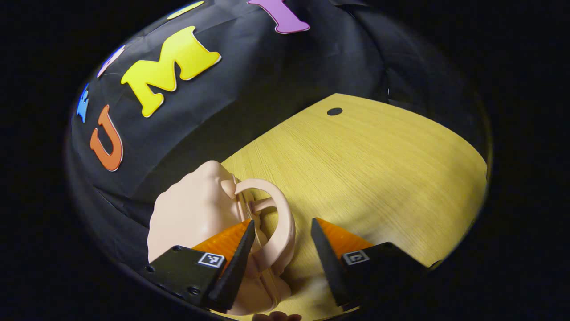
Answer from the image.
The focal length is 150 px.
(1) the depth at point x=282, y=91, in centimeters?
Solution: 40.5 cm
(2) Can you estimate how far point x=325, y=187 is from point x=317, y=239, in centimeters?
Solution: 14.7 cm
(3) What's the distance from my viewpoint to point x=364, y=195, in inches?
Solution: 8.0 in
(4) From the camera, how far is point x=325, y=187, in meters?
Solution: 0.251 m
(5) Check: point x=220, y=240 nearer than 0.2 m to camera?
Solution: Yep
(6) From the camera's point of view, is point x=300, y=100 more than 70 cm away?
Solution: Nope
